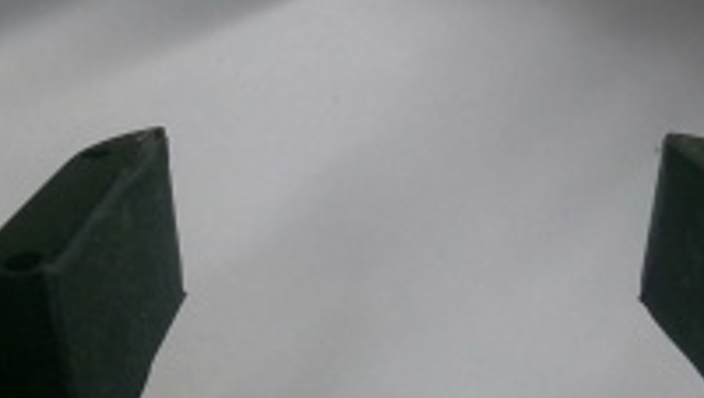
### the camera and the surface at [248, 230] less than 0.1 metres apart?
No

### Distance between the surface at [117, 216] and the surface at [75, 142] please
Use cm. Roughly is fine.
I'd say 10 centimetres.

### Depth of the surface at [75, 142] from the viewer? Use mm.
It's 178 millimetres away.

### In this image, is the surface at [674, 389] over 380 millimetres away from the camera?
No

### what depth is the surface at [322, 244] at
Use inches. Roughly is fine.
Around 7 inches.

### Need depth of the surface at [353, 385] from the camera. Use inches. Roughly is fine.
Approximately 6 inches.

